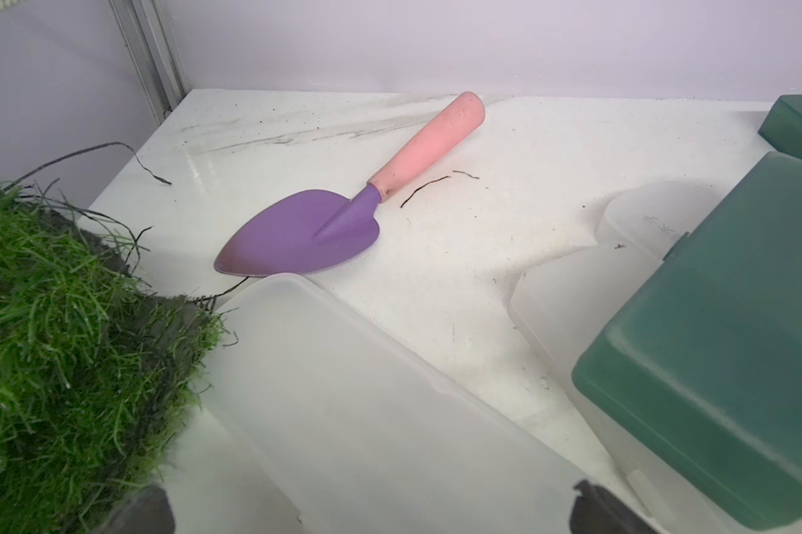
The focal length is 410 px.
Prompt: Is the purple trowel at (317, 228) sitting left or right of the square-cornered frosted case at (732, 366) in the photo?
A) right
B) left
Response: B

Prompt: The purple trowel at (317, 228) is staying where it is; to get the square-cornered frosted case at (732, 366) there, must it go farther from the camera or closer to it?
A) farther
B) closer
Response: A

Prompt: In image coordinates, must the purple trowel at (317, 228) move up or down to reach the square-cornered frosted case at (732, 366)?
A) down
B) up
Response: A

